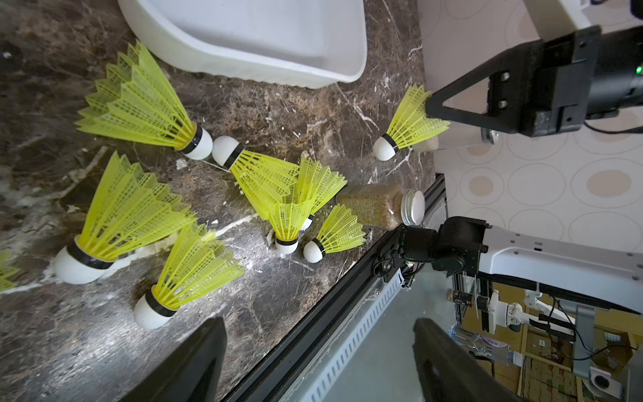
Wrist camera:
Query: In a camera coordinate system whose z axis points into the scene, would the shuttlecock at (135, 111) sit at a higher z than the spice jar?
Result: No
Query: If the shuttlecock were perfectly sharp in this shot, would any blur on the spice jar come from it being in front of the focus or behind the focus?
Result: Behind the focus
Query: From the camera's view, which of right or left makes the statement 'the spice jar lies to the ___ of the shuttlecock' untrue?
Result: Left
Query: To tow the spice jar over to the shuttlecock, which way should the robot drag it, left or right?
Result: Left
